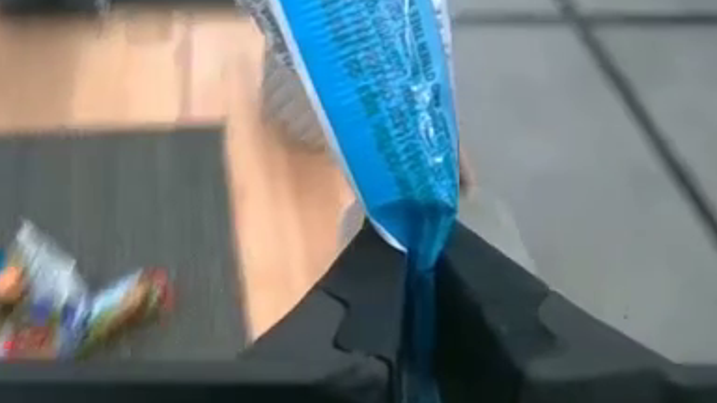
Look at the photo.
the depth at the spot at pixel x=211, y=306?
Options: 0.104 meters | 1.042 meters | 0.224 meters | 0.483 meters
0.483 meters
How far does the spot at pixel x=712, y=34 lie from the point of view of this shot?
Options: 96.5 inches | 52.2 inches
96.5 inches
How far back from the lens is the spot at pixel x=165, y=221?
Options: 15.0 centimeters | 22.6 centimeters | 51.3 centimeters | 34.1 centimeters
51.3 centimeters
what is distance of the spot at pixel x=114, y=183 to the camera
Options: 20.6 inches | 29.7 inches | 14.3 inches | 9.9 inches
20.6 inches
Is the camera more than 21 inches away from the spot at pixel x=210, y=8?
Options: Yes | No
Yes
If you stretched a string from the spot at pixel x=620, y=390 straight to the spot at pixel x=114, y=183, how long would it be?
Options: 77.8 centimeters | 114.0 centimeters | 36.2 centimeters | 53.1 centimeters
53.1 centimeters
